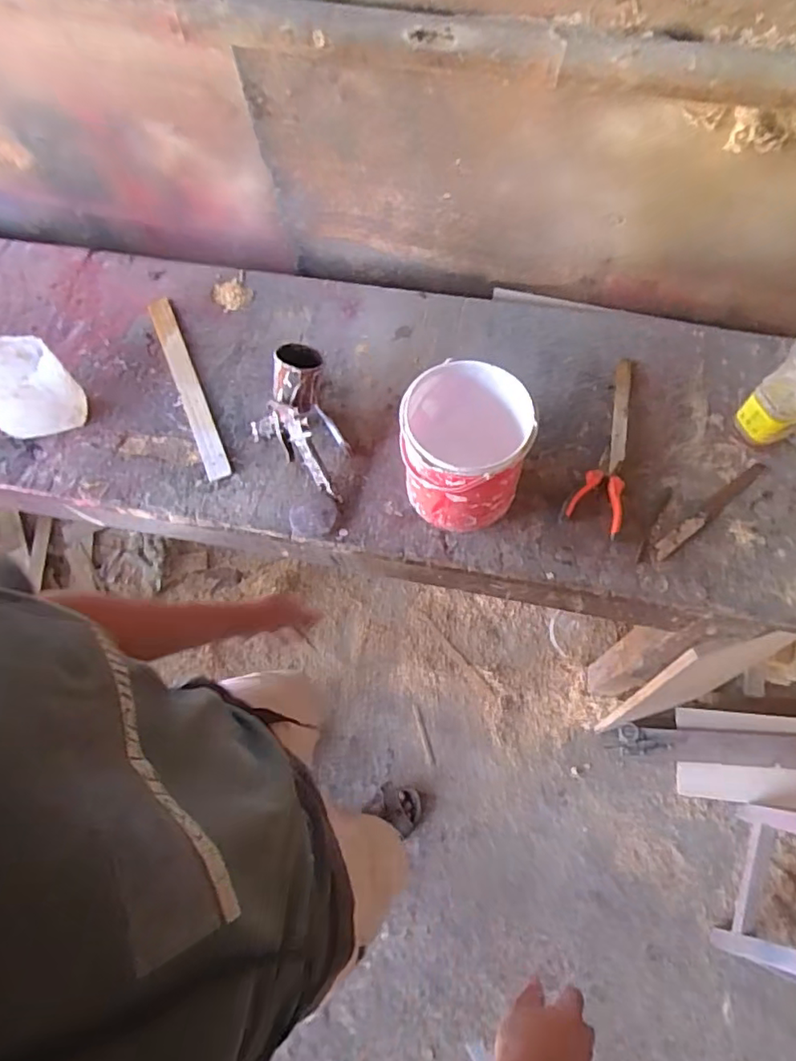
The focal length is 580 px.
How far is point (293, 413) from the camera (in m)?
0.863
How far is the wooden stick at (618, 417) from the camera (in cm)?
97.1
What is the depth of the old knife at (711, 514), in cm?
90.0
